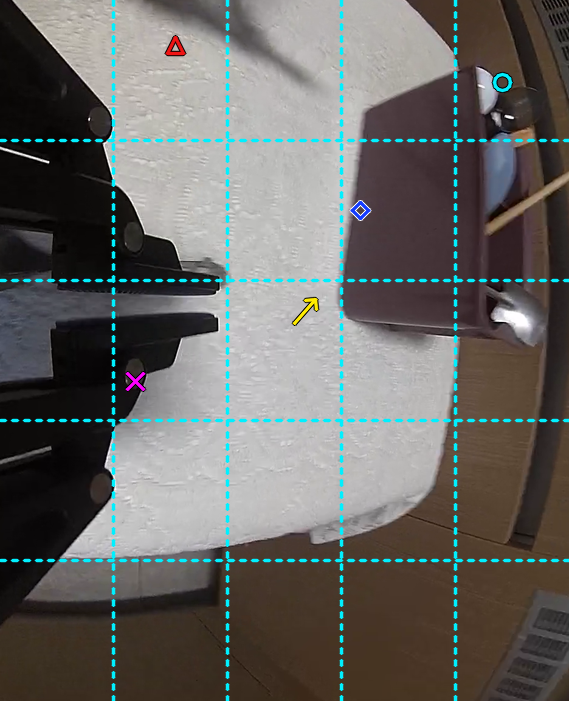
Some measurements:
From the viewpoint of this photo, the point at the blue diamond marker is 24.2 cm away.
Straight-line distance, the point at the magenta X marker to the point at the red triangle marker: 19.5 cm.
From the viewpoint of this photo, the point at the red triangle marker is 15.5 cm away.
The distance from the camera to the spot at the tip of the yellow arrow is 23.7 cm.
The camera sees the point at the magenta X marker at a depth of 8.2 cm.
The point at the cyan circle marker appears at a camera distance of 32.0 cm.
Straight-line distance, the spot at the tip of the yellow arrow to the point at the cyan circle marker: 40.0 cm.
